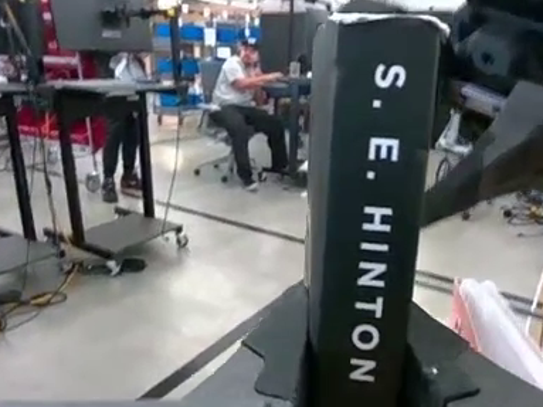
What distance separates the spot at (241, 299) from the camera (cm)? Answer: 219.1
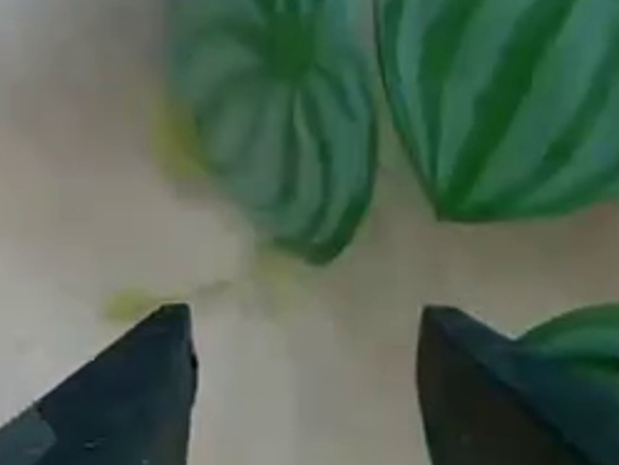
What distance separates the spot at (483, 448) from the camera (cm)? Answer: 8.6
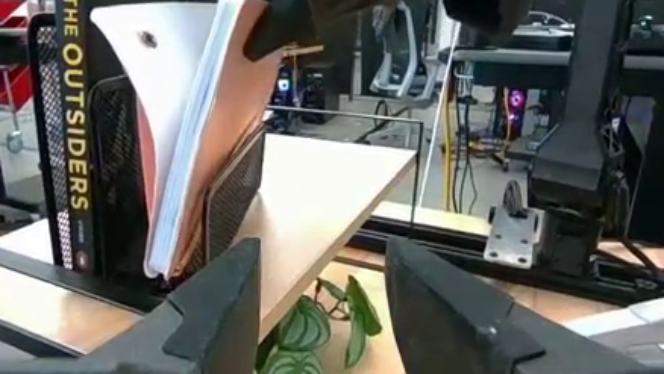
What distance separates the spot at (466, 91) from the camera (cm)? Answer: 107.8
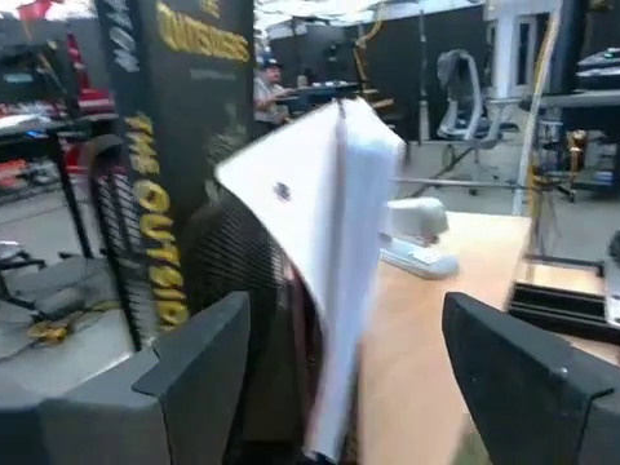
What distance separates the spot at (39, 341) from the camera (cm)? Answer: 195.2
